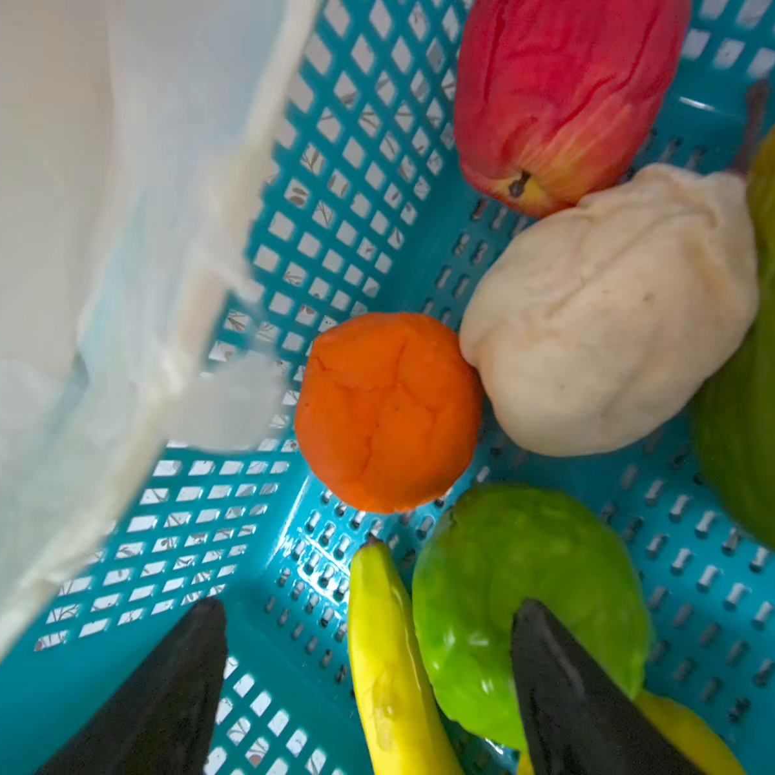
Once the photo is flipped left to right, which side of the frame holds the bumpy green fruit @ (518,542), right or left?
Left.
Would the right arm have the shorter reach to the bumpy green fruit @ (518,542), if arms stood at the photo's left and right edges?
Yes.
